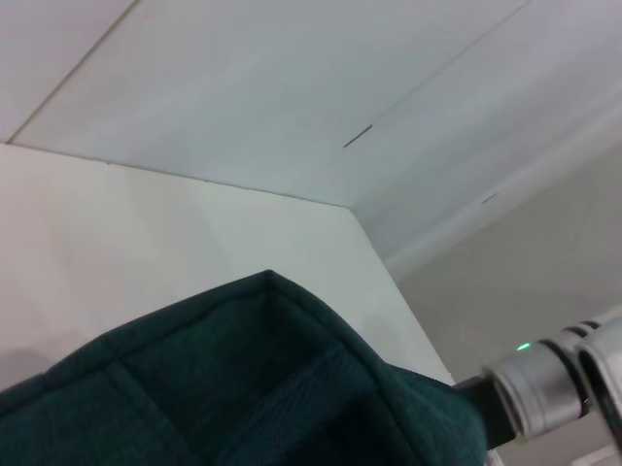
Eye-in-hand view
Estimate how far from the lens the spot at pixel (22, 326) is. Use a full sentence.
The spot at pixel (22, 326) is at a depth of 14.1 inches.

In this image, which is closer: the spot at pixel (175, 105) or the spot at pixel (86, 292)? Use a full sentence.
Depth-wise, of the spot at pixel (175, 105) and the spot at pixel (86, 292), the nearer is the spot at pixel (86, 292).

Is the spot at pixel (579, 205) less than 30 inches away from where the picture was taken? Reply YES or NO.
NO.

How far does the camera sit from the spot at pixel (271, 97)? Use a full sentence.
The depth of the spot at pixel (271, 97) is 21.0 inches.

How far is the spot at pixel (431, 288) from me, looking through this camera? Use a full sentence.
The estimated depth of the spot at pixel (431, 288) from the camera is 63.7 inches.

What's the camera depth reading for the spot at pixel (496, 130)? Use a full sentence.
Relative to the camera, the spot at pixel (496, 130) sits at a depth of 36.0 inches.

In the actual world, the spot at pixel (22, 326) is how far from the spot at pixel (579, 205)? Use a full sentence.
The direct distance between the spot at pixel (22, 326) and the spot at pixel (579, 205) works out to 54.6 inches.

